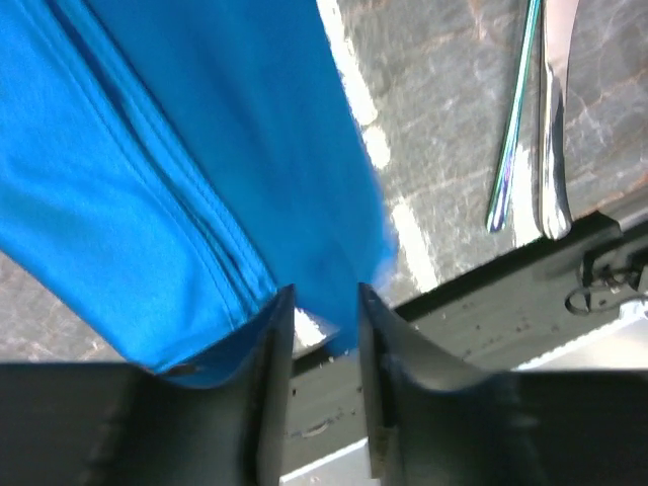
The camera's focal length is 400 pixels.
From the spot at pixel (450,62) to the utensils seen at (551,122) it is 6.9 centimeters.
The utensils seen at (551,122) lie at roughly 20.1 centimeters from the camera.
The depth at the spot at pixel (311,446) is 32.8 centimeters.
The spot at pixel (334,433) has a depth from the camera of 32.4 centimeters.
